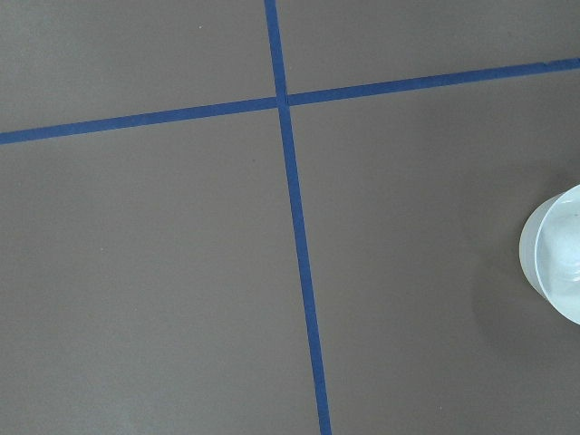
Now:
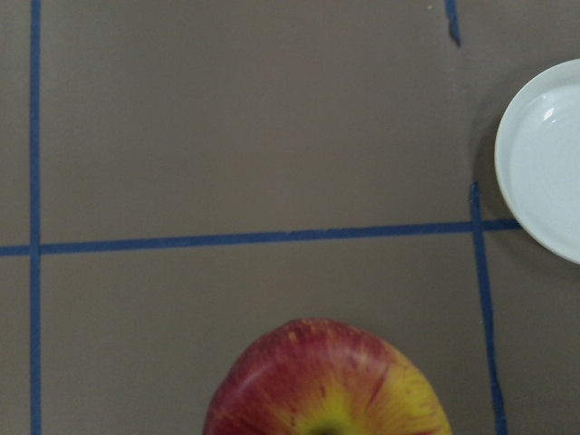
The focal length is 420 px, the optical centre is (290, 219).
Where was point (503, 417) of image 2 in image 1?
out of view
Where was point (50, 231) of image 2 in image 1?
[296, 78]
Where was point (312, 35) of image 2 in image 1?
out of view
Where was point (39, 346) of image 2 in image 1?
[300, 198]
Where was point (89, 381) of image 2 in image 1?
[356, 227]
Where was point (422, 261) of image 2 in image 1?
out of view
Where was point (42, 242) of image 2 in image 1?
[289, 91]
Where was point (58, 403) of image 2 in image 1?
[327, 252]
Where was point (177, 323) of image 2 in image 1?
[440, 163]
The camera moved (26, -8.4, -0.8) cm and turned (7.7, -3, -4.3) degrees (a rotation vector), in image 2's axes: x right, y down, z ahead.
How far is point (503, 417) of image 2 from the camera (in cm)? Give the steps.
Match in image 1: out of view, so can't triangulate
Depth ≈ 36.2 cm
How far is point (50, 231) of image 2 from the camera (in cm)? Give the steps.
Match in image 1: (296, 78)
Lens distortion: small
Corrected for the turn = (296, 78) rotated by (-7.7, 3, 4.3) degrees = (326, 140)
Disparity in x = 326 - 50 = 276 px
Pixels from centre = 326 - 290 = 36 px
Depth = (focal length × move right - pixels from centre × move ahead) / disparity = (420 × 26 - 36 × (-0.8)) / 276 = (10920 - (-28.8)) / 276 = 10948.8 / 276 = 39.7 cm
